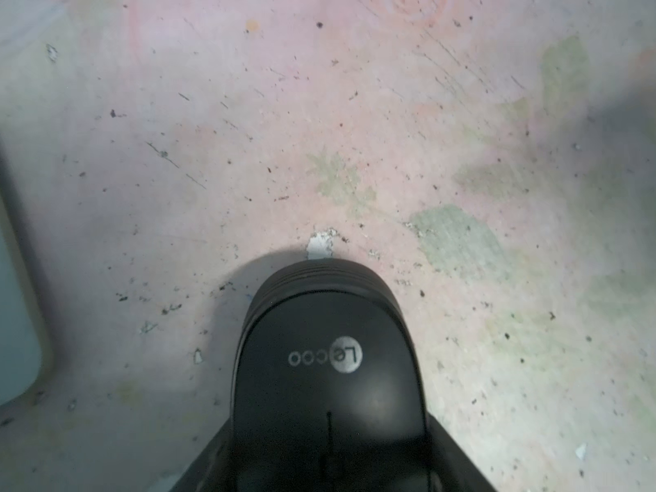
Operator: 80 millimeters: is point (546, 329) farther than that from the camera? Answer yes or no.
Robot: Yes
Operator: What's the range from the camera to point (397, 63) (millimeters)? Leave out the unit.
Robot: 139
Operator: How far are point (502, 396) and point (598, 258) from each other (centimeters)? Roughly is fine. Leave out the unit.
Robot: 8
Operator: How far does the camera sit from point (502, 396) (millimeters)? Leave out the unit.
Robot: 110
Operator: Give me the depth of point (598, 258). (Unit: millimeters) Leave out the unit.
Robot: 131
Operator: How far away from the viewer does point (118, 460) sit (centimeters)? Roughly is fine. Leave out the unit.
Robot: 9
